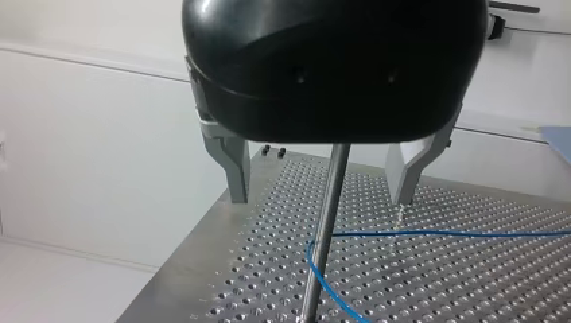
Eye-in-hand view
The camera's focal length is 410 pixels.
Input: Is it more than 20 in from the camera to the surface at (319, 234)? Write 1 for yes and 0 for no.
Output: 0
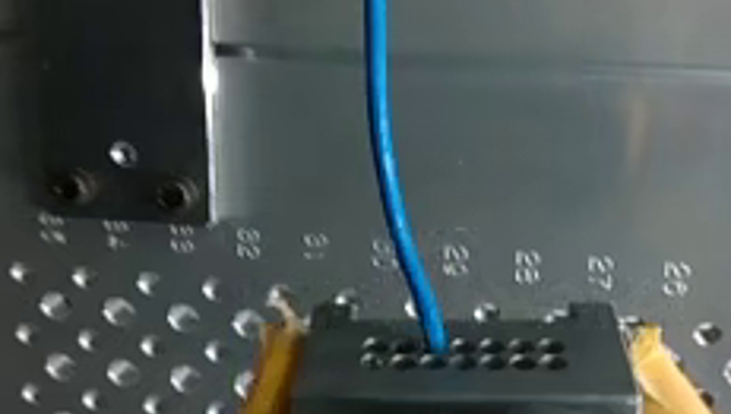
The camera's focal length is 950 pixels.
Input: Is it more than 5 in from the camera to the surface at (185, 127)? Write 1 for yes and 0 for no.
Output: 1
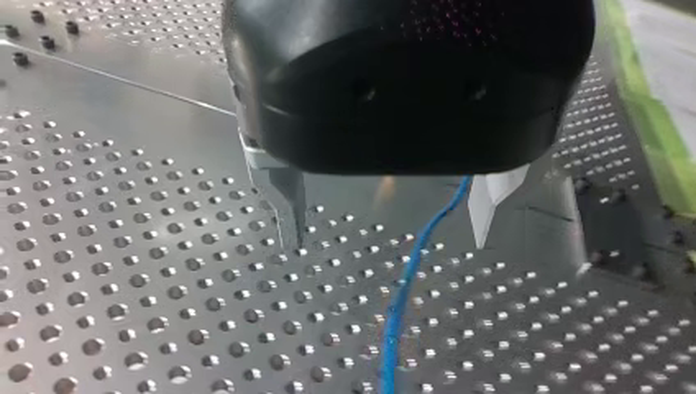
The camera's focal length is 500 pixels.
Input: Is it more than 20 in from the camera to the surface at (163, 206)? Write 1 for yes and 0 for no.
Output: 0
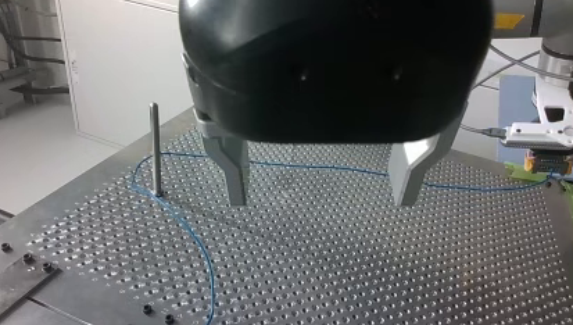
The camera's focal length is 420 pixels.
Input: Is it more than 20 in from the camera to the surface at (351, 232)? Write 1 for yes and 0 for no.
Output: 1
